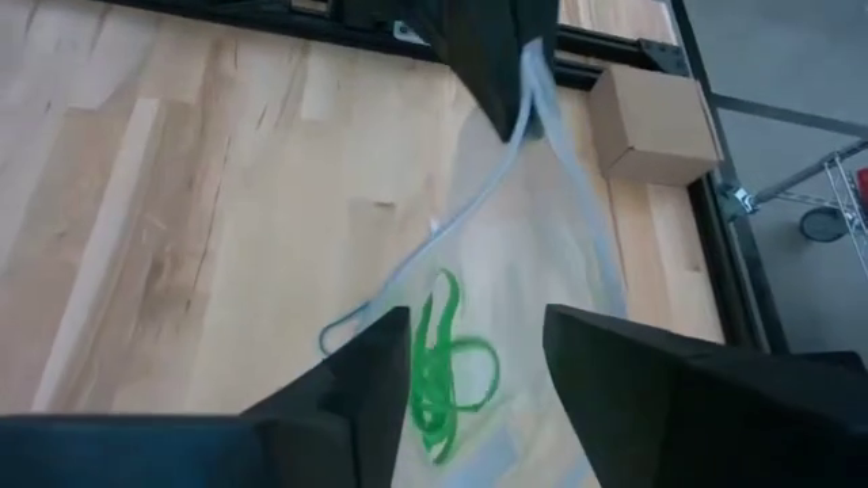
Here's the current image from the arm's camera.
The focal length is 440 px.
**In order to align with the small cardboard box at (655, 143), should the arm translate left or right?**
right

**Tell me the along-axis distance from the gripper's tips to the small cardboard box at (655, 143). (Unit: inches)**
13.1 in

